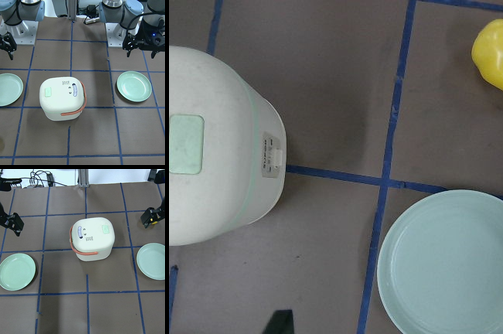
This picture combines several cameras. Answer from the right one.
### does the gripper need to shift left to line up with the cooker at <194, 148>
Yes.

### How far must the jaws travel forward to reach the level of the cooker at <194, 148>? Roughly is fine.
12 centimetres.

